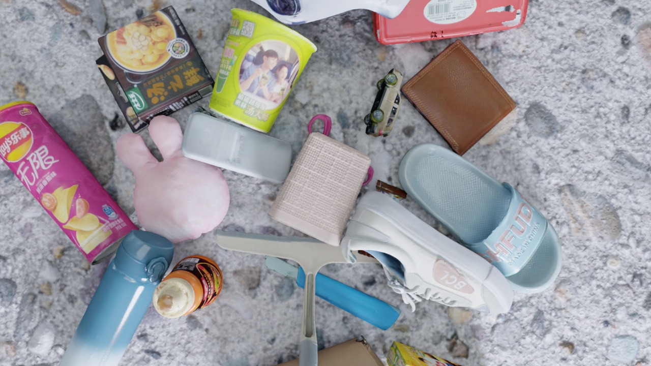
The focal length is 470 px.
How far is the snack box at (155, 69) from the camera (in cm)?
59.7
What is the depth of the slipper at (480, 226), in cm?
58.7
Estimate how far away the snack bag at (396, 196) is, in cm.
60.1
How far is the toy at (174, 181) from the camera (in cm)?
58.8
